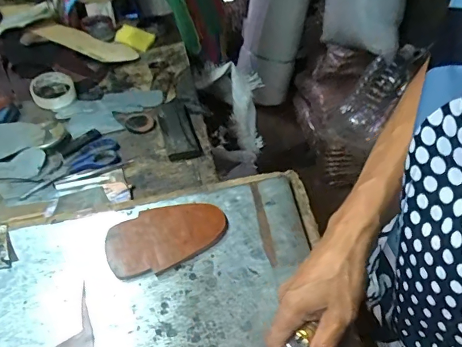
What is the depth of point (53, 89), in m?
0.849
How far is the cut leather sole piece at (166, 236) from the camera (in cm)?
55.2
